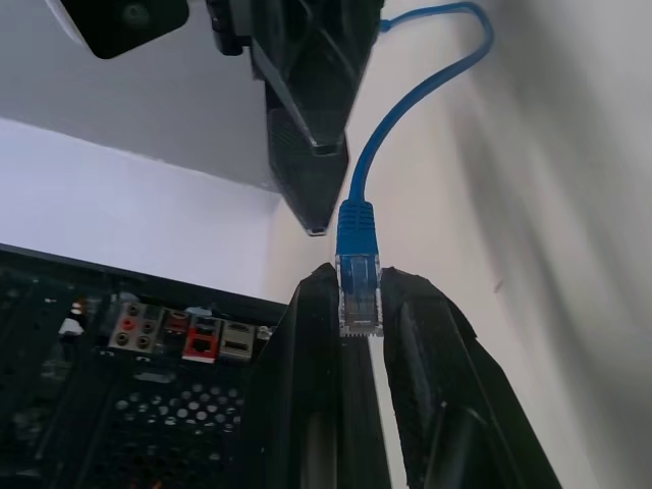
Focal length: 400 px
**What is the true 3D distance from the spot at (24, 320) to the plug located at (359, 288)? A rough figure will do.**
approx. 22 cm

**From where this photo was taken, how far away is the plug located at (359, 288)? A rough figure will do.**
approx. 9 cm

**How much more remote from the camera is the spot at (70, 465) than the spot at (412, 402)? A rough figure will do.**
approx. 12 cm

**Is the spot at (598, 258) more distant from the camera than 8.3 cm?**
yes

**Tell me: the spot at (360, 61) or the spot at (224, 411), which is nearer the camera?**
the spot at (360, 61)

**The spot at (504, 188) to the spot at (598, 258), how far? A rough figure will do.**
approx. 6 cm

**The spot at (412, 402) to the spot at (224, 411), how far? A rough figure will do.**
approx. 19 cm

